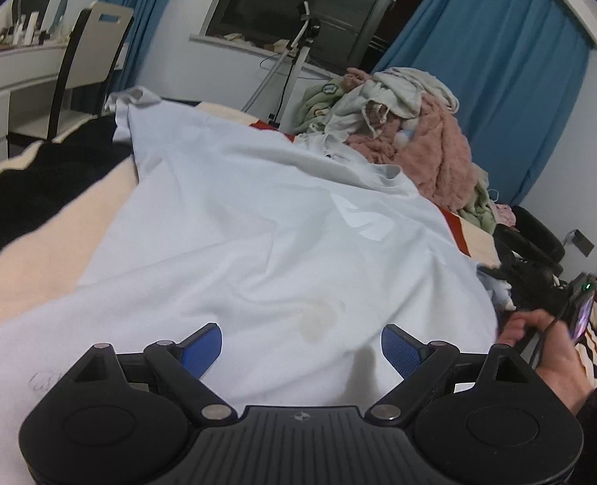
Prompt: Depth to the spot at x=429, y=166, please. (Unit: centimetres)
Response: Approximately 100.7 cm.

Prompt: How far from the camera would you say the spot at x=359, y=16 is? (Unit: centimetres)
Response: The depth is 129.6 cm.

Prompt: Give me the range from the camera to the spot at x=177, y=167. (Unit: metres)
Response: It's roughly 0.270 m from the lens.

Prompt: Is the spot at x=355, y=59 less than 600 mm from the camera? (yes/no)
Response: No.

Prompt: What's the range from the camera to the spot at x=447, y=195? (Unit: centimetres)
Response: The spot at x=447, y=195 sits about 110.0 cm away.

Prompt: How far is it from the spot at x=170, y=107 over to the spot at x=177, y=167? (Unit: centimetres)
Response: I'd say 16.1 cm.

